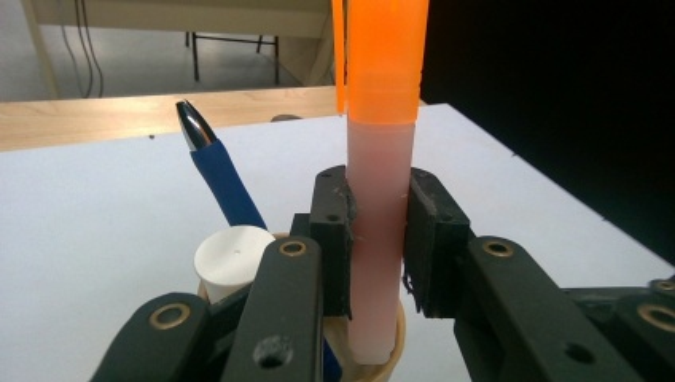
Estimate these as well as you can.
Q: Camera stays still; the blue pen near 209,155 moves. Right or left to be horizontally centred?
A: right
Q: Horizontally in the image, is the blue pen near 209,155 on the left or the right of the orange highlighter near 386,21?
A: left
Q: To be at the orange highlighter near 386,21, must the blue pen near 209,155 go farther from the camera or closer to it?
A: closer
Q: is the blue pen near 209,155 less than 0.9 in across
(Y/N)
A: Y
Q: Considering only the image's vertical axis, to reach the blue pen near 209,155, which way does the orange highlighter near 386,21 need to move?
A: down
